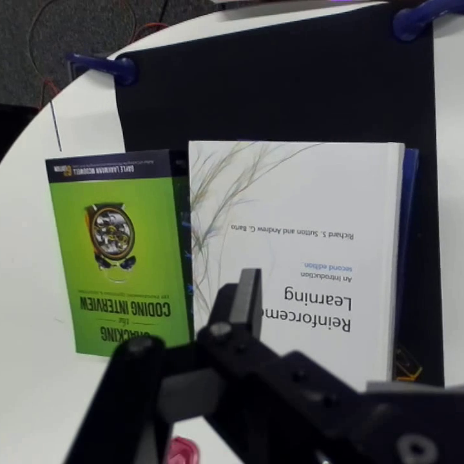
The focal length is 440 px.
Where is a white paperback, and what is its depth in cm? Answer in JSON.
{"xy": [296, 202], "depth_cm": 37.2}
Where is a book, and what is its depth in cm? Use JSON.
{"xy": [121, 191], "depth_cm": 51.7}
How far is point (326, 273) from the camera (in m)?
0.375
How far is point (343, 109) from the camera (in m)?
0.468
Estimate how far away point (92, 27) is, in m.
1.392
